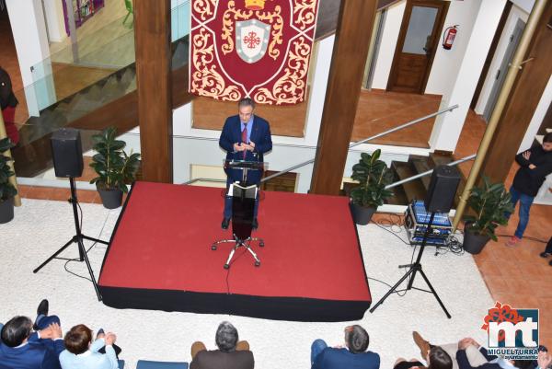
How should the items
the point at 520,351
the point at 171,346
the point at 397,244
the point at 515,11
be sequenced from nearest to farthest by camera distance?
the point at 520,351, the point at 171,346, the point at 397,244, the point at 515,11

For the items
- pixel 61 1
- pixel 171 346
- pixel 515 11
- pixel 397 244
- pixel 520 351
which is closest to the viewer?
pixel 520 351

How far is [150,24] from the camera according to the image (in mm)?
5344

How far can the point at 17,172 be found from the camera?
6.62 meters

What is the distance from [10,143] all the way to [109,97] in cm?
147

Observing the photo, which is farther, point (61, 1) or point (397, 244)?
point (61, 1)

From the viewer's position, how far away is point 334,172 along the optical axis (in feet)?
20.9

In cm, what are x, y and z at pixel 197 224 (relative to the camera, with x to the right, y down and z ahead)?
(-91, 47, 573)

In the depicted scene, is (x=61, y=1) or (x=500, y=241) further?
(x=61, y=1)

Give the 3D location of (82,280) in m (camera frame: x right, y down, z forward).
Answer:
(-2.05, 1.01, 5.24)

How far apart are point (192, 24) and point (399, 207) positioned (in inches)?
145

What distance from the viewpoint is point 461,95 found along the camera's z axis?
28.7ft

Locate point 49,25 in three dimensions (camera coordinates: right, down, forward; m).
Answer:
(-5.13, -3.60, 11.20)

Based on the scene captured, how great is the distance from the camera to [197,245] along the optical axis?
544 cm

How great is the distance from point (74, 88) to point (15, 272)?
103 inches

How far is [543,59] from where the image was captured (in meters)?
5.66

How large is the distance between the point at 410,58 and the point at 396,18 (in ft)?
3.22

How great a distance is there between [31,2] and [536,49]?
7.87 m

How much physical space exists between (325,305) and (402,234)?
1.95 m

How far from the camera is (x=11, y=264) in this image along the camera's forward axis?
17.4ft

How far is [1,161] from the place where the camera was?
5480 mm

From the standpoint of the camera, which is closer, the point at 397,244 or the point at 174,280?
the point at 174,280

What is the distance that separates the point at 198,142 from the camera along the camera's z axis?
6.59 meters
